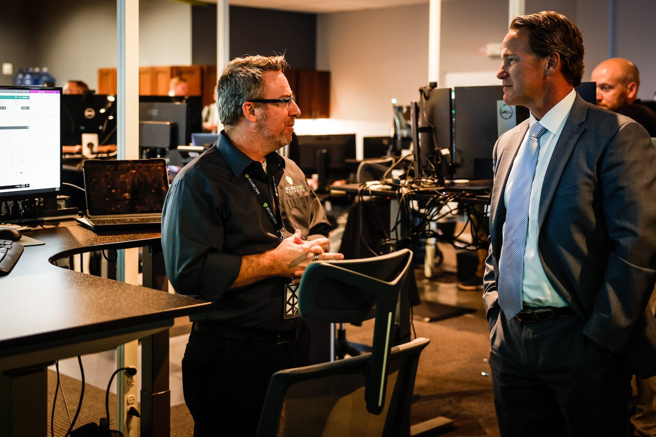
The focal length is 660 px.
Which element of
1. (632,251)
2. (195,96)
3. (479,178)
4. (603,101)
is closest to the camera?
(632,251)

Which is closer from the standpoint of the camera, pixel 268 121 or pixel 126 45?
pixel 268 121

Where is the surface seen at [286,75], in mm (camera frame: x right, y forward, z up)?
(-589, 9414, 2047)

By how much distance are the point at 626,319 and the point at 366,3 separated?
8.46 m

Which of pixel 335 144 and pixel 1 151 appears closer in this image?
pixel 1 151

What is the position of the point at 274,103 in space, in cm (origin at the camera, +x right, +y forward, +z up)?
(-15, 181, 31)

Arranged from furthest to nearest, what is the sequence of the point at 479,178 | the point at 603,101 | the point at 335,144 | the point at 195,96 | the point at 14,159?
the point at 335,144 > the point at 195,96 > the point at 603,101 > the point at 479,178 > the point at 14,159

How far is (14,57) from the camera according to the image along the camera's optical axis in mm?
10734

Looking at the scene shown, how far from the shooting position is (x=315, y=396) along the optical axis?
1.19m

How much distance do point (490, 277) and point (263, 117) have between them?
77cm

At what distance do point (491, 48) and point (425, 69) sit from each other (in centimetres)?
100

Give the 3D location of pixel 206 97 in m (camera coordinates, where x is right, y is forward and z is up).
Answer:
(-1.67, 9.09, 1.67)

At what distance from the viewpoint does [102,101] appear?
4672 millimetres

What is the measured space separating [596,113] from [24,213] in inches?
74.8

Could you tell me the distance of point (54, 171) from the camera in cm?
228

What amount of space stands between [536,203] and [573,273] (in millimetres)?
196

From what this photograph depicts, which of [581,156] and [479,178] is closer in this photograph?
[581,156]

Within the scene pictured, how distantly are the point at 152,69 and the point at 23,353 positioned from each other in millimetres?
8830

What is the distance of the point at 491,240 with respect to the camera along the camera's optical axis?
183 centimetres

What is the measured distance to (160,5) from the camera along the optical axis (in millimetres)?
9453

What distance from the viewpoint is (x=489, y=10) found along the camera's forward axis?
8.56m

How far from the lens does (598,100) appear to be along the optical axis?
409 cm

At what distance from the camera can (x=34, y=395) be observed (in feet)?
4.37
